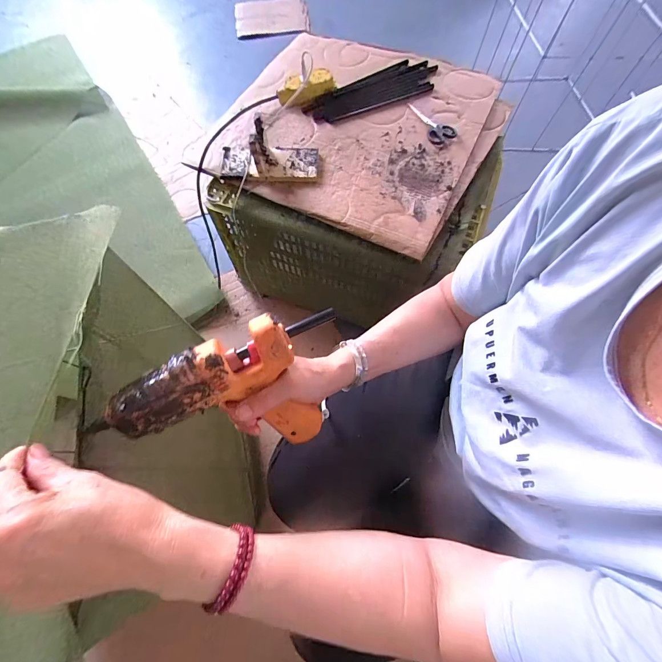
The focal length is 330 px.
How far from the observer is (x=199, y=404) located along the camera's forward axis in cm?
28.3

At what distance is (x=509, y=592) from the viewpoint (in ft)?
0.732

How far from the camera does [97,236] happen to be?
0.343 meters

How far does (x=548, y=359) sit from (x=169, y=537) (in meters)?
0.306

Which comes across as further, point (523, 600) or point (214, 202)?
point (214, 202)

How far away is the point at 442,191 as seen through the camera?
2.154 ft

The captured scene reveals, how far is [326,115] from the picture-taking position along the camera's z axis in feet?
2.477

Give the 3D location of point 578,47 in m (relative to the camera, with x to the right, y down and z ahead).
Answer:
(0.954, -1.091, 1.266)

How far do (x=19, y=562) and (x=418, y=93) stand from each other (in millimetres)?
983

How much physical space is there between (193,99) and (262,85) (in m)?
0.654

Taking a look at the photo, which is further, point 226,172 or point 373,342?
point 226,172

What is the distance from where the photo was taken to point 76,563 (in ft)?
0.627

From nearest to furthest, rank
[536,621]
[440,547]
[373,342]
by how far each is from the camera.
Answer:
[536,621] → [440,547] → [373,342]

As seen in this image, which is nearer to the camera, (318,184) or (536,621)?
(536,621)

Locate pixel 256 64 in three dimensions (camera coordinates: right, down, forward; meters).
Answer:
(-0.314, -1.123, 1.388)

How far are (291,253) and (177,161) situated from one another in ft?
2.466

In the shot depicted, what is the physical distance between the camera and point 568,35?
3.965 feet

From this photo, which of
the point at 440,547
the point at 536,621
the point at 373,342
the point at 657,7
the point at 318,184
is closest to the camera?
the point at 536,621

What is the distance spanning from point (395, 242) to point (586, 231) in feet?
1.289

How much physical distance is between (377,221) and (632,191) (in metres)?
0.450

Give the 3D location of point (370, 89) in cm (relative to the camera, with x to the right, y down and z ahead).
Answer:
(9.2, -56.7, 77.2)

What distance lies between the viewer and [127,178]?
1.075 metres

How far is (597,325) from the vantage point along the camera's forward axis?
0.231 m
